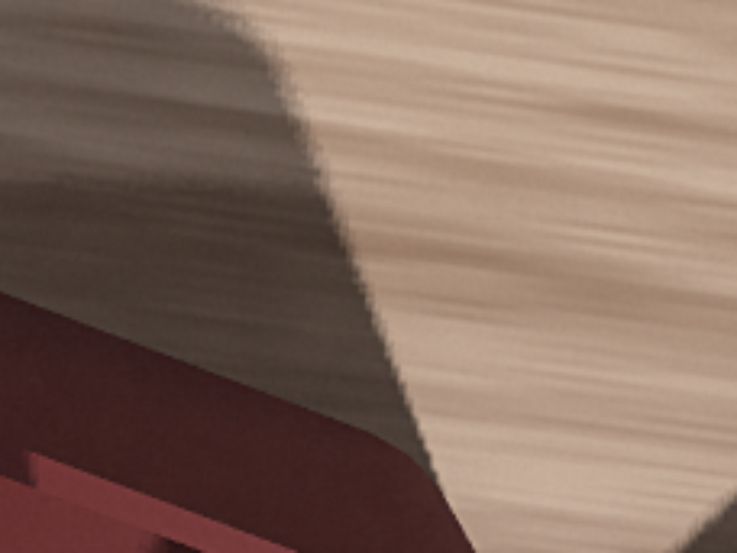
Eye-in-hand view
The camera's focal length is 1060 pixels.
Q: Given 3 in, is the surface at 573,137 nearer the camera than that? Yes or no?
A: No
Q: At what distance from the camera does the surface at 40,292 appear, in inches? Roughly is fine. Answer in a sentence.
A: From the lens, the surface at 40,292 is about 5 in away.
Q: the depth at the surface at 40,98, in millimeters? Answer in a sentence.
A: In this image, the depth of the surface at 40,98 is roughly 126 mm.
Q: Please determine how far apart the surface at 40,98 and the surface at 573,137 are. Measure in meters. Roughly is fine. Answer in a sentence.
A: The real-world distance between the surface at 40,98 and the surface at 573,137 is approximately 0.07 m.
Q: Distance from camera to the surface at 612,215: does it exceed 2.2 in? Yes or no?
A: Yes
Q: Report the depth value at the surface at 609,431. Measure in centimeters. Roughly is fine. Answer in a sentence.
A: The estimated depth of the surface at 609,431 from the camera is 14 cm.
